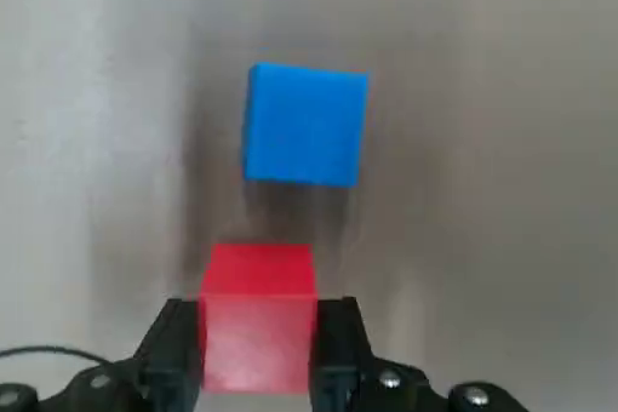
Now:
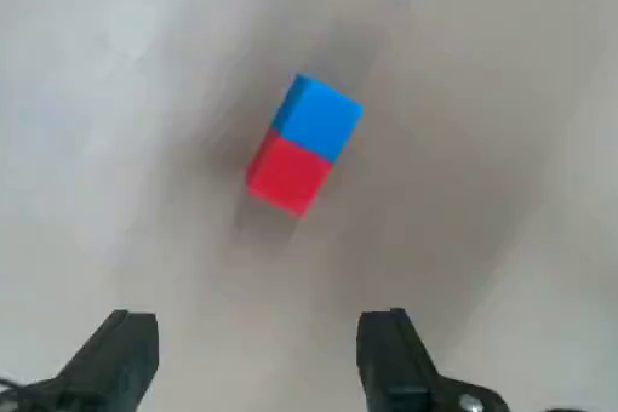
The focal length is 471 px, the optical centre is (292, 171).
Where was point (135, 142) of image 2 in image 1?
[49, 264]
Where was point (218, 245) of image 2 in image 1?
hidden
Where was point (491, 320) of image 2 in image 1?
out of view
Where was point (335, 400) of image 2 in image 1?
out of view
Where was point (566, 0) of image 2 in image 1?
out of view
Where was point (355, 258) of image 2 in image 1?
[446, 317]
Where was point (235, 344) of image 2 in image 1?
out of view
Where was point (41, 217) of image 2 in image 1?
out of view
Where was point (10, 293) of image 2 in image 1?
out of view
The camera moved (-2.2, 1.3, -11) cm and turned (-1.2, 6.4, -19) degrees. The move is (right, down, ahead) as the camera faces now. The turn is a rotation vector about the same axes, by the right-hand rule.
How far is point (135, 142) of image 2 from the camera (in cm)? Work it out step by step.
In image 1: (49, 264)
Lens distortion: small
Without the rotation = (49, 264) rotated by (1.2, -6.4, 19) degrees = (-38, 161)
Parallax in x = -38 - 135 = -173 px
Pixels from centre = -38 - 292 = -330 px
Depth = (focal length · move right - pixels from centre · move ahead) / parallax = (471 · (-2.2) - (-330) · (-11)) / (-173) = (-1036.2 - 3630) / (-173) = -4666.2 / (-173) = 27.0 cm
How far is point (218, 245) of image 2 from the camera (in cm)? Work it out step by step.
In image 1: hidden, so can't triangulate
Estimated depth ≈ 29.4 cm
